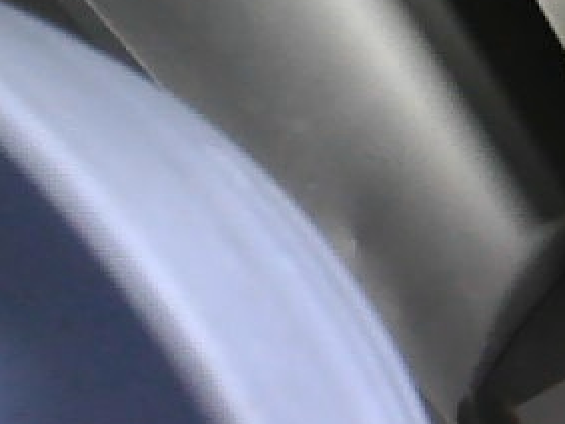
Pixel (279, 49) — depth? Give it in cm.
31.7 centimetres

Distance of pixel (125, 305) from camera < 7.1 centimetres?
no

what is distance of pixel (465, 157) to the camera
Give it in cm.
33.4 centimetres

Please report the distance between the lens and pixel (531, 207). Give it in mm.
339 millimetres

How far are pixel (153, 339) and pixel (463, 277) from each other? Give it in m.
0.206 metres

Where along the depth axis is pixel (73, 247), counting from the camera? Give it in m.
0.153 metres

